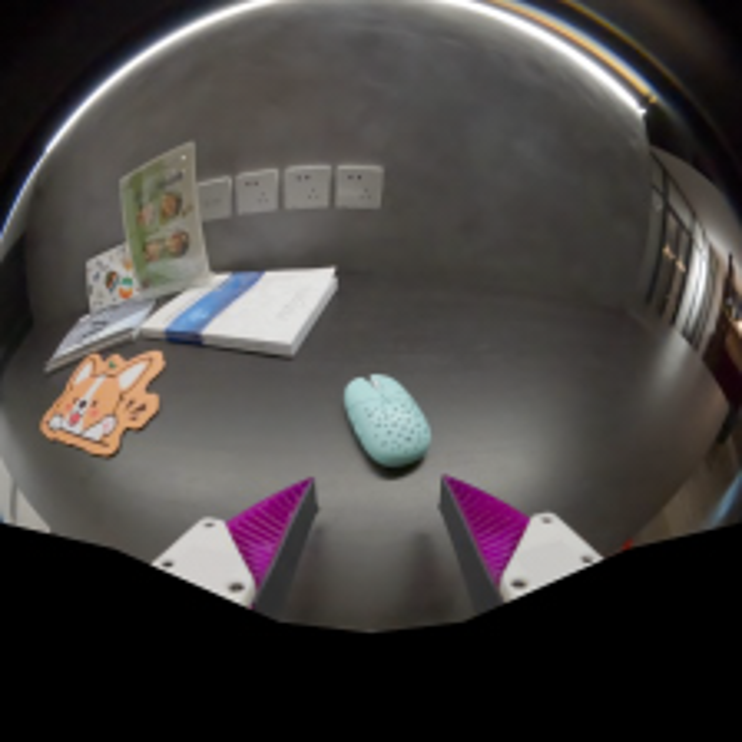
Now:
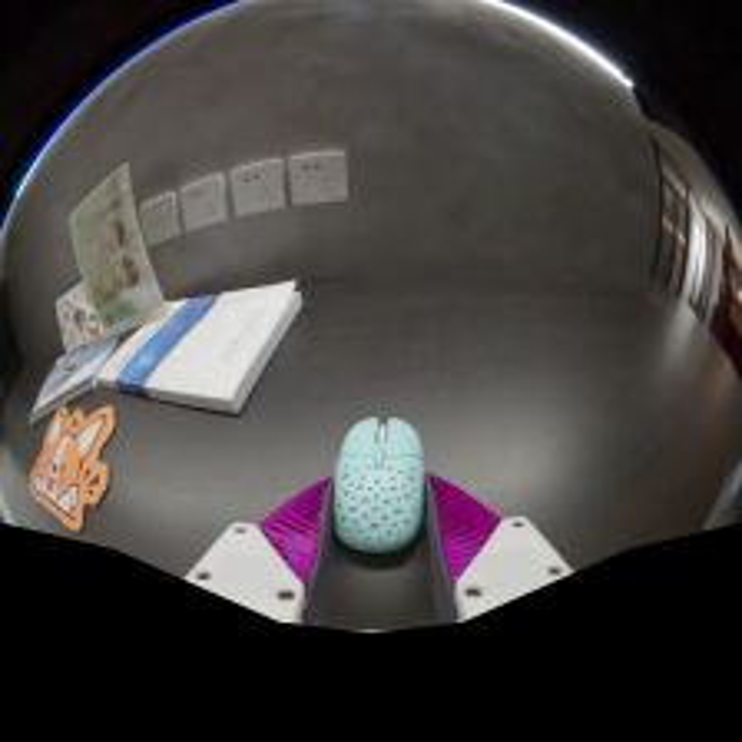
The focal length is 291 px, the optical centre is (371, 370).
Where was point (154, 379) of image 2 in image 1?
[211, 328]
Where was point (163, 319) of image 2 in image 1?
[209, 287]
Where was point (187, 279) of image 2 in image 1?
[231, 257]
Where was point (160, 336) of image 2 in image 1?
[210, 298]
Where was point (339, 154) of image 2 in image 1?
[378, 169]
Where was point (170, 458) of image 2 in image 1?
[229, 387]
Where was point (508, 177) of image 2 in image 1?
[512, 201]
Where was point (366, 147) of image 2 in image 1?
[400, 166]
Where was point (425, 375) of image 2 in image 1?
[439, 344]
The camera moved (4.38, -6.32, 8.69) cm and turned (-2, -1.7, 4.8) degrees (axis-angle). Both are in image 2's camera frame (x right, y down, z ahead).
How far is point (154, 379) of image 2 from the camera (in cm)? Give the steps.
Match in image 1: (211, 328)
Lens distortion: too large to triangulate
Depth ≈ 27.4 cm
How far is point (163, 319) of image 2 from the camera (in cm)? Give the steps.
Match in image 1: (209, 287)
Lens distortion: too large to triangulate
Depth ≈ 38.9 cm
